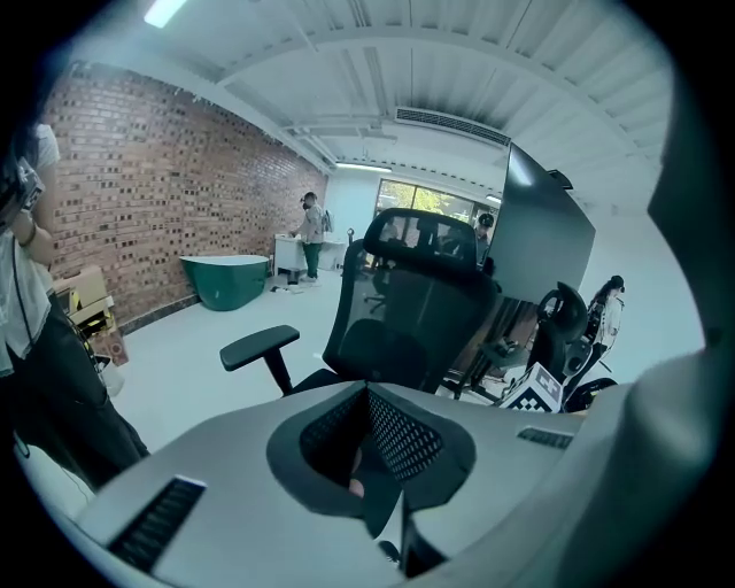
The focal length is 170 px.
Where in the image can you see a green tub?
[224, 279]

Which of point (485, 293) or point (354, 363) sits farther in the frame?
point (354, 363)

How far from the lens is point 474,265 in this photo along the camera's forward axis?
416mm

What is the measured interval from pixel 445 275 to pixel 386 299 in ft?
0.623

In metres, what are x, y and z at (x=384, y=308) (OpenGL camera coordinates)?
(0.049, -0.049, -0.547)

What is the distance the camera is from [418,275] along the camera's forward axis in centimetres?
49.6

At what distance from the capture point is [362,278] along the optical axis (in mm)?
564

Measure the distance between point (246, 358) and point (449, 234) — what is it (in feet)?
1.987

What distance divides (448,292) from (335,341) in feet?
1.433

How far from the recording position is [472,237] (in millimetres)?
426

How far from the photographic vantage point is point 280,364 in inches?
18.04

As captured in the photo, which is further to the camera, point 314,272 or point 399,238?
point 314,272

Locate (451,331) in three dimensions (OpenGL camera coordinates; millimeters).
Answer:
(240, -111, -465)

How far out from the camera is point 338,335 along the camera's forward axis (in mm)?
635

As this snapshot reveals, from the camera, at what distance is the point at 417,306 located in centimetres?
50.7

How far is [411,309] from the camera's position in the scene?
1.687ft

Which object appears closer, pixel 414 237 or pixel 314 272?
pixel 414 237

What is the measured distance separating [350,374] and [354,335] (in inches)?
6.61
